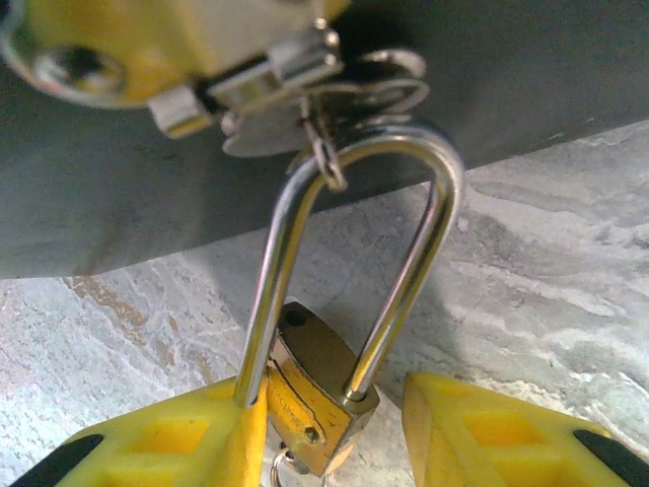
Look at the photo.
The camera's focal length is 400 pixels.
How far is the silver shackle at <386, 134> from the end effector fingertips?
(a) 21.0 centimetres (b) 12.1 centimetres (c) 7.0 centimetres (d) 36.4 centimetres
c
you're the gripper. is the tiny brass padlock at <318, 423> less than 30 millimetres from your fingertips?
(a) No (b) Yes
b
